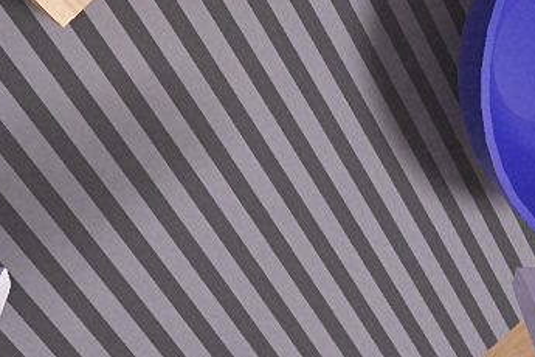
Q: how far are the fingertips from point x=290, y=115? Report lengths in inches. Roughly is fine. 4 inches
